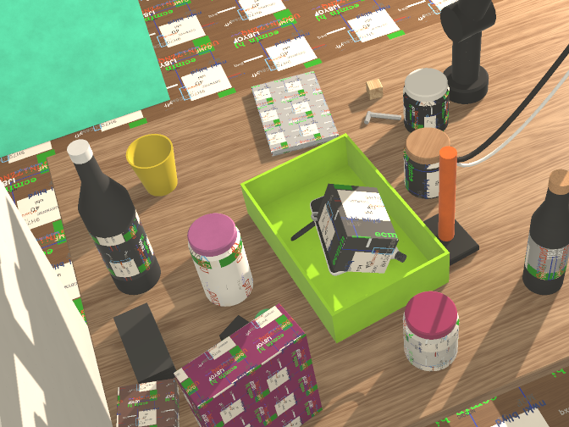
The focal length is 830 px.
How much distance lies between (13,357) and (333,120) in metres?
0.682

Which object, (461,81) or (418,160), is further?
(461,81)

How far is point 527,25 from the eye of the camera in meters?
1.625

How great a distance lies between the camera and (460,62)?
4.784 ft

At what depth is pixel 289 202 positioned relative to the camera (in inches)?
55.73

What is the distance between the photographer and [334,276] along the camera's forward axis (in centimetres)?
130.6

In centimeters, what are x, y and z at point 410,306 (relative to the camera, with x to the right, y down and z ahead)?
(17.2, 12.7, 113.8)

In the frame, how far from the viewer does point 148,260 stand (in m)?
1.306

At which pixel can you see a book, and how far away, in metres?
(294, 113), 1.537 metres

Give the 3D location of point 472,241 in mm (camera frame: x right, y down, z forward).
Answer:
(295, 43, 1299)

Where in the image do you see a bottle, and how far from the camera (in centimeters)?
[550, 237], 113.2 centimeters

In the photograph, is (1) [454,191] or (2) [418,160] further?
(2) [418,160]

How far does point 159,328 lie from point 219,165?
1.116 ft

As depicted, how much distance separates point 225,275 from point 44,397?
343 mm

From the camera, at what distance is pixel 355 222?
3.937 ft

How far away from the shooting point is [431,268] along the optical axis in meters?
1.222

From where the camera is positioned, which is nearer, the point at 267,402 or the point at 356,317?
the point at 267,402

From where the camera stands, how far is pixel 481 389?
1156 millimetres

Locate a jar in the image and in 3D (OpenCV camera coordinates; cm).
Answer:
[431, 330], at (19.6, 15.7, 111.0)

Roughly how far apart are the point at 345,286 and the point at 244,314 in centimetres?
16.3
